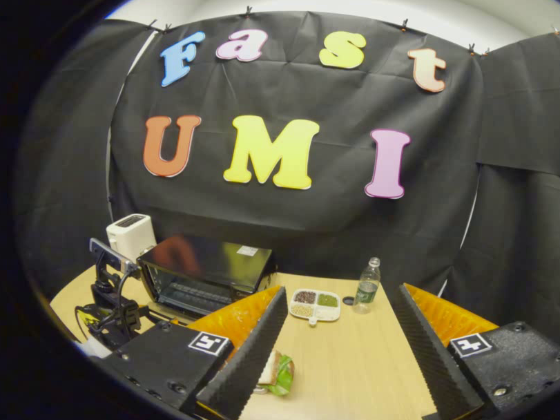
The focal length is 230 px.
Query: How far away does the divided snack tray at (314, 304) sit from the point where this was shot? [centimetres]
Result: That's 63.8 cm.
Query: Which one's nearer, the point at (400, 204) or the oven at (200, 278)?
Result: The nearer one is the oven at (200, 278).
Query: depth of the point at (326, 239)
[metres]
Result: Somewhere near 0.843 m.
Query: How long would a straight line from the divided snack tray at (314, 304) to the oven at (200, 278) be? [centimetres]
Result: About 36.6 cm apart.
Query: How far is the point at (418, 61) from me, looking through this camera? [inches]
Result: Depth: 23.9 in.
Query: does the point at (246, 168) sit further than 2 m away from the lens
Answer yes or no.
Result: no
